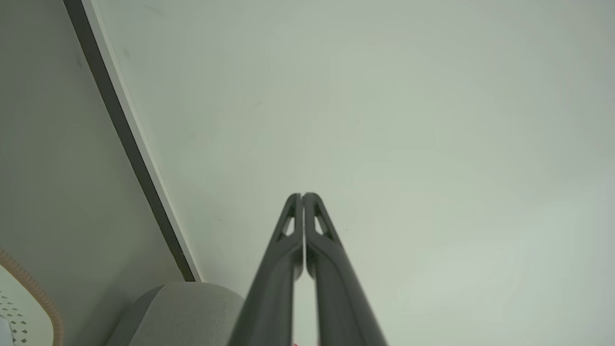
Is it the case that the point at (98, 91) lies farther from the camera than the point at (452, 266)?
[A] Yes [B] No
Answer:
[B] No
